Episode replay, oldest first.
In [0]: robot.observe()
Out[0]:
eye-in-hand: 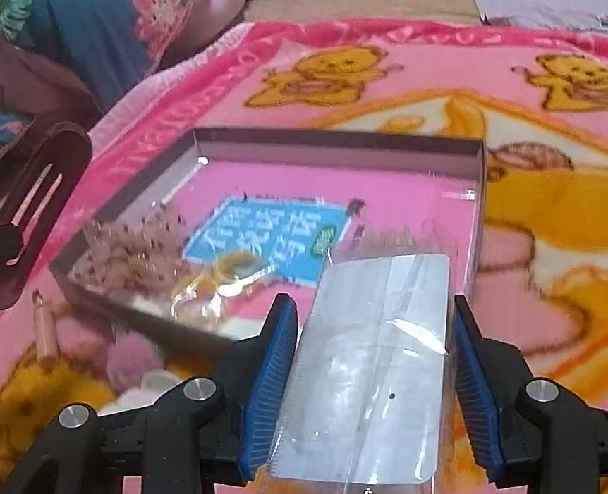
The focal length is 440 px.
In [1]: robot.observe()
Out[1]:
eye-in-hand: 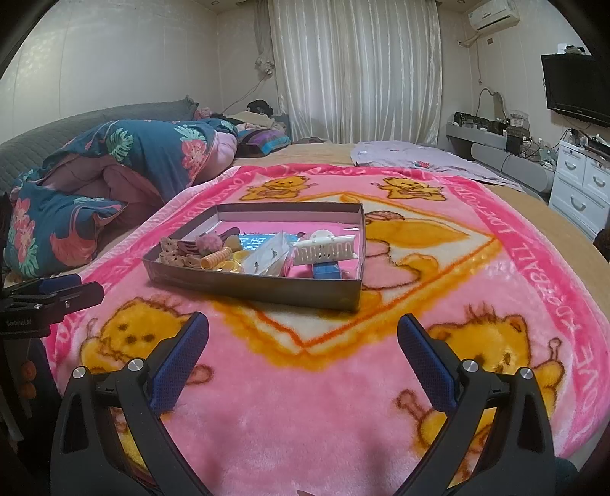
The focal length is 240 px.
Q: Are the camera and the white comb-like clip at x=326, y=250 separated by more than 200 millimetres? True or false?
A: True
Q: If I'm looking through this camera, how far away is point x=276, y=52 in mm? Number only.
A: 2035
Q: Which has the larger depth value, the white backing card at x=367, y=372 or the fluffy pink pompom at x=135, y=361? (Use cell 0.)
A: fluffy pink pompom
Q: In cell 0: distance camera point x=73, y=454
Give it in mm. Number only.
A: 62
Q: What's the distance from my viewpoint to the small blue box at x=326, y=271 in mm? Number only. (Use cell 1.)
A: 250
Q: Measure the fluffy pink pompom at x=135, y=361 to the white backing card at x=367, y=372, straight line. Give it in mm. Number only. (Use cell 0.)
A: 195
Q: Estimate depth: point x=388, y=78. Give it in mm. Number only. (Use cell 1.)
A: 2020
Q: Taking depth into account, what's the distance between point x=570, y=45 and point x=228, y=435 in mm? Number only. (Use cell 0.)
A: 725
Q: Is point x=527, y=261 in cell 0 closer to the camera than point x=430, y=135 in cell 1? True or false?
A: True
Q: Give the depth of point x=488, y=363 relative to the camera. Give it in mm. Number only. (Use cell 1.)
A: 143
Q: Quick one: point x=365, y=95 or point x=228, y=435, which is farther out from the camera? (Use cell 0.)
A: point x=365, y=95
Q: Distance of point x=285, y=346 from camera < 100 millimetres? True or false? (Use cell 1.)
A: False
